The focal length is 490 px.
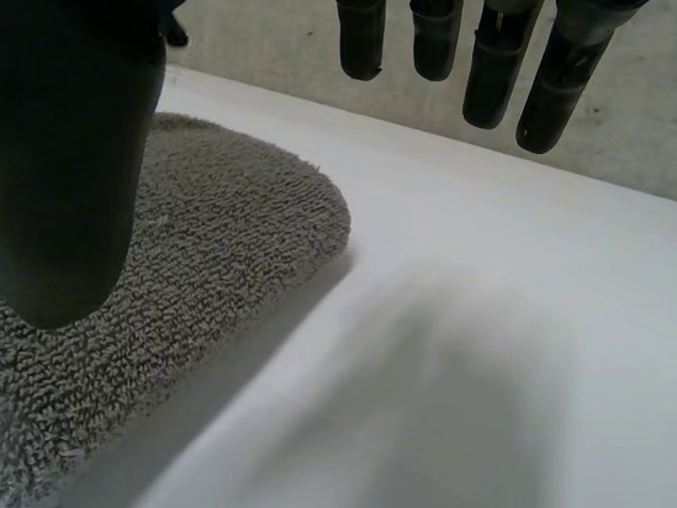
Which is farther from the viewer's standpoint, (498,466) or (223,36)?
(223,36)

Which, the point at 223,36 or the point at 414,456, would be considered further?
the point at 223,36

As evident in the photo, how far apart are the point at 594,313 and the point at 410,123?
420 millimetres

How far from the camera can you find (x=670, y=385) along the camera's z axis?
303 mm

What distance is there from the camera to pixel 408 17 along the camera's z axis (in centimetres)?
64.9

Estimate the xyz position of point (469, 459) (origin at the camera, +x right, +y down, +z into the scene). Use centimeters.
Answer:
(6.7, 10.6, 25.0)

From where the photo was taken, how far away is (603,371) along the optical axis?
308 millimetres

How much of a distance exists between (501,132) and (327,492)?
0.534 metres

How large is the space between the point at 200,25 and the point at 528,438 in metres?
0.843

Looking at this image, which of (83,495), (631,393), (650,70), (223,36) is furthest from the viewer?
(223,36)

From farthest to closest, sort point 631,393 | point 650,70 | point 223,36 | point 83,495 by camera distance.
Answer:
point 223,36, point 650,70, point 631,393, point 83,495

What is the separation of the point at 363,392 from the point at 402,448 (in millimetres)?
38

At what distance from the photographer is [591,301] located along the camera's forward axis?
14.55 inches

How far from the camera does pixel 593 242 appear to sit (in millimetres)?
450

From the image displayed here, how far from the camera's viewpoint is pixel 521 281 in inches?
14.93

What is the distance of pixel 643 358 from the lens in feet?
1.056

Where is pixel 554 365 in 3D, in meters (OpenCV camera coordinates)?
(0.138, 0.071, 0.309)

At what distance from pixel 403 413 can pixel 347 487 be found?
0.177 ft

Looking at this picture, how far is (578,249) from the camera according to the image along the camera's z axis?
0.435m

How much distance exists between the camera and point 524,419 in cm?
27.3

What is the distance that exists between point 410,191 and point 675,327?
256mm

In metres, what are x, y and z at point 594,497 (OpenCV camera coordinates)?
(0.127, 0.121, 0.239)

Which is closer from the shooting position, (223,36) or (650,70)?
(650,70)
